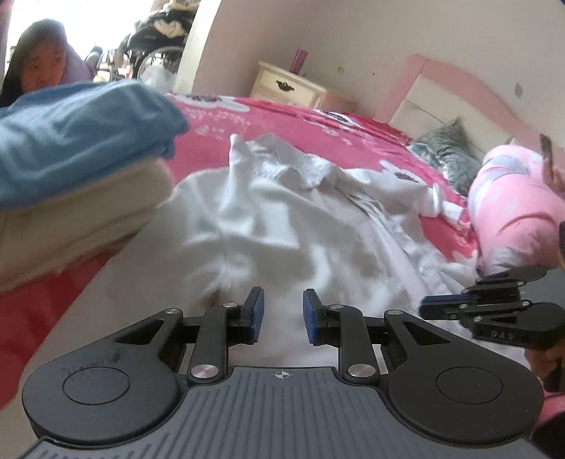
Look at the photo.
Estimate the distance between the camera and pixel (98,217). I need it in cm. Return JSON.

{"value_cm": 17.0}

Work out which of the pink-red bedcover near (282,116) and the grey-green pillow near (448,152) is closer to the camera. Return JSON.

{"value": "pink-red bedcover"}

Is pixel (126,110) further back in the scene than pixel (459,129)? Return JSON.

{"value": false}

For my depth test, please say which of pixel (376,261) and pixel (475,211) is the farther object. Return JSON.

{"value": "pixel (475,211)"}

which is nearer, pixel (440,126) or pixel (186,61)
Return JSON.

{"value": "pixel (440,126)"}

